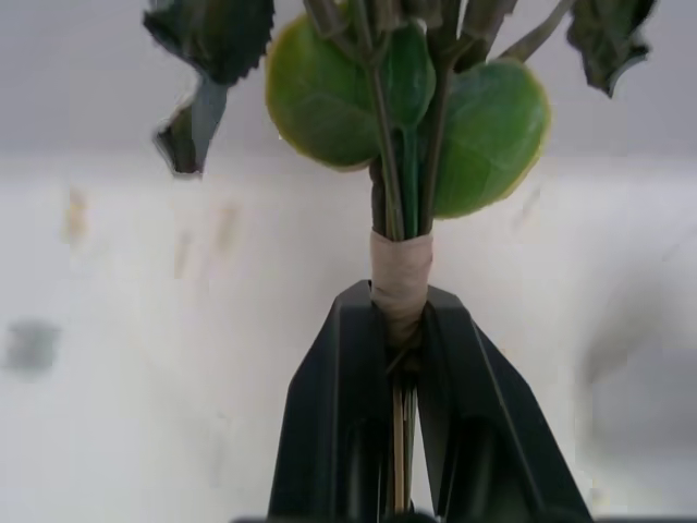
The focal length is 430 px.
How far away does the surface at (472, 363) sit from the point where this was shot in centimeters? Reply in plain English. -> It's 6.8 cm away.
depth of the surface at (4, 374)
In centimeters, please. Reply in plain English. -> I'd estimate 19.8 cm.
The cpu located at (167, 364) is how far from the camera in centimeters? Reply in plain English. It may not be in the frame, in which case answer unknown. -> unknown
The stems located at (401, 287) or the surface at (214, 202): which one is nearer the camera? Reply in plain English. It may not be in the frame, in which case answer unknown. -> The stems located at (401, 287) is closer.
